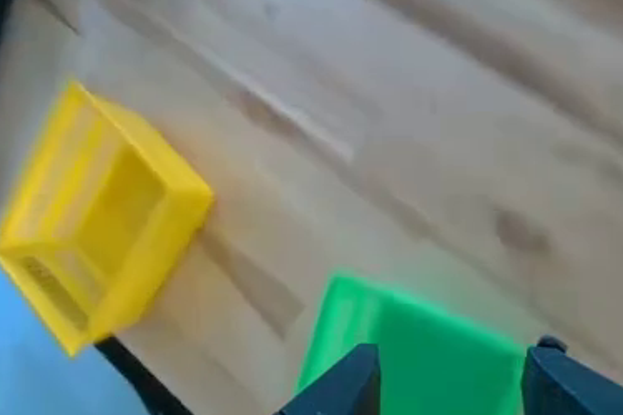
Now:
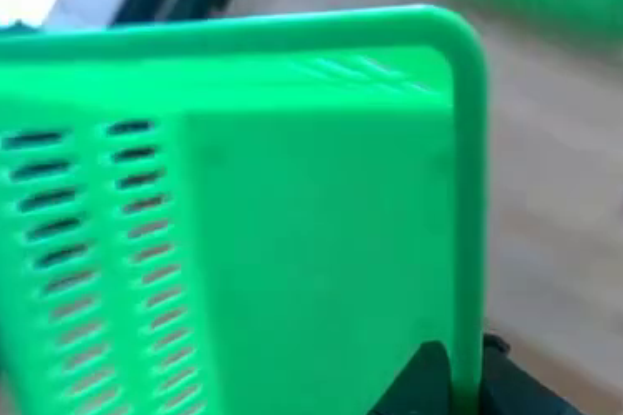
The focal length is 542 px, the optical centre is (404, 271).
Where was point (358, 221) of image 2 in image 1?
out of view
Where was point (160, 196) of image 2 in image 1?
out of view
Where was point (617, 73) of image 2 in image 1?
out of view
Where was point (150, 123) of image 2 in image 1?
out of view
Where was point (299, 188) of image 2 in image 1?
out of view
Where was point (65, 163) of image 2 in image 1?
out of view
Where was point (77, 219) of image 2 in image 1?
out of view
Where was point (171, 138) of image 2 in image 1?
out of view
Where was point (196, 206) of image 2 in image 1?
out of view
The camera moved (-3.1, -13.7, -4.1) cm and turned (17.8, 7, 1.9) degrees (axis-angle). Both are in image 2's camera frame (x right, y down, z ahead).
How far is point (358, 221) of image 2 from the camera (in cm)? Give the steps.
Match in image 1: out of view, so can't triangulate
Estimated depth ≈ 16.3 cm
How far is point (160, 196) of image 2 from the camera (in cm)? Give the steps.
Match in image 1: out of view, so can't triangulate
Estimated depth ≈ 16.3 cm
